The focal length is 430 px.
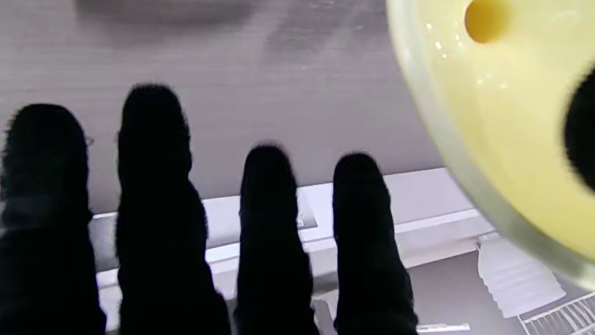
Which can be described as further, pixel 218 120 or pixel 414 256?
pixel 414 256

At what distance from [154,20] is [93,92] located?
5.4cm

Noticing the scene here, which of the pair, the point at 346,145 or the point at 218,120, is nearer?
the point at 218,120

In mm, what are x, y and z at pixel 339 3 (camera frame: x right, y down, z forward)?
(15, -59, 151)

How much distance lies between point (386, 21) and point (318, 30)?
29 mm

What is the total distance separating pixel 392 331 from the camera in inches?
4.57

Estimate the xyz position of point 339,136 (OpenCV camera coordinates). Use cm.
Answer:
(3.0, -2.3, 32.1)

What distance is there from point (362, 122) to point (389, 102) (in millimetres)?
31

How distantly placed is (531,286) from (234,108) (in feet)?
1.455

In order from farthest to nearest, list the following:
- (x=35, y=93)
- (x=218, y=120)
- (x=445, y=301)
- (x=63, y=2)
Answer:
(x=445, y=301), (x=218, y=120), (x=35, y=93), (x=63, y=2)

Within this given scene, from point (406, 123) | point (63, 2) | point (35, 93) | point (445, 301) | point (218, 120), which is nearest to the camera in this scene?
point (63, 2)

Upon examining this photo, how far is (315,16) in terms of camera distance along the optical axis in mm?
155

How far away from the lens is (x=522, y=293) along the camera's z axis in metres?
0.508

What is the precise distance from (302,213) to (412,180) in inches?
6.38

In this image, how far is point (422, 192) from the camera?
1.772ft

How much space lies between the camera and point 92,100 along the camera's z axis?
171mm

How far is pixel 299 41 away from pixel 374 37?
35 millimetres

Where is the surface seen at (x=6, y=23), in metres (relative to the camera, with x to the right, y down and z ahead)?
(-0.085, -0.042, 0.113)

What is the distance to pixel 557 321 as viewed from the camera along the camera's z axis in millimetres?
510

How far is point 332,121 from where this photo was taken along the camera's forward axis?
283mm

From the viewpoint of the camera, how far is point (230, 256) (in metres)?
0.405

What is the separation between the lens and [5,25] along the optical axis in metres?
0.114
